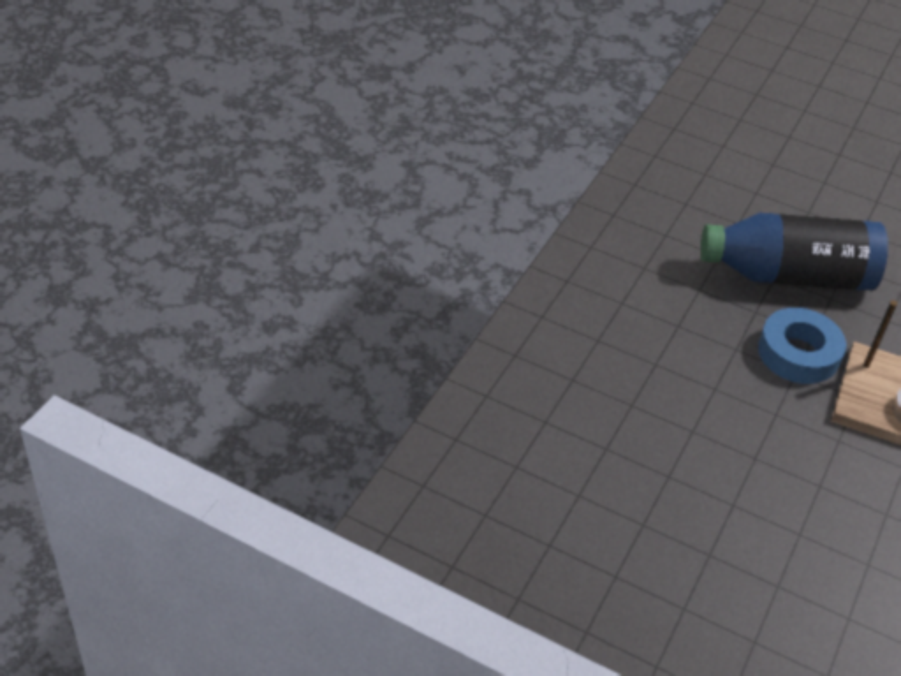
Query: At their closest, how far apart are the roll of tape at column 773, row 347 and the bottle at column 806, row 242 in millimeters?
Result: 30
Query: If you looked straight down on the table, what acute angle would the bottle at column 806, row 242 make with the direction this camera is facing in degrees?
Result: 88
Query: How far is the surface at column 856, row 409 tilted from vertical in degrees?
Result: 88
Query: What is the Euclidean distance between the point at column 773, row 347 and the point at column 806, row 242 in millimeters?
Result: 98
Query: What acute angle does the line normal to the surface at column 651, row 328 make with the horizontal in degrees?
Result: 90
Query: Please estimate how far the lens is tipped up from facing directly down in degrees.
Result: 44
